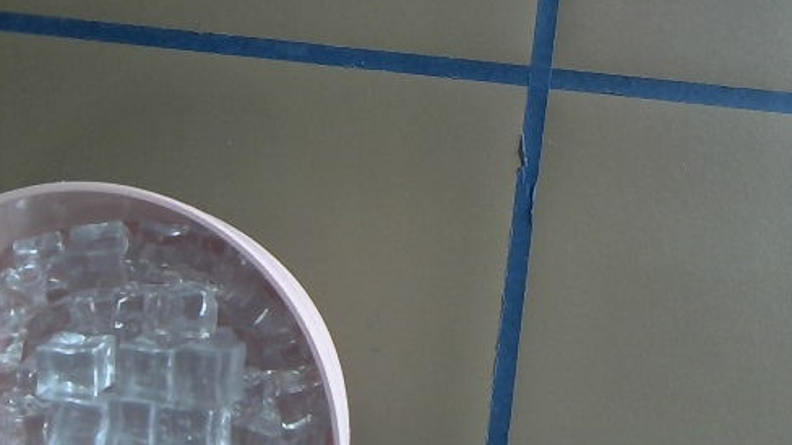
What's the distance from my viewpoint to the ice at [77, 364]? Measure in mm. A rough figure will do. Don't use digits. three hundred eleven millimetres
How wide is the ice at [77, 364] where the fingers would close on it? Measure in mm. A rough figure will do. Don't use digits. thirty-two millimetres
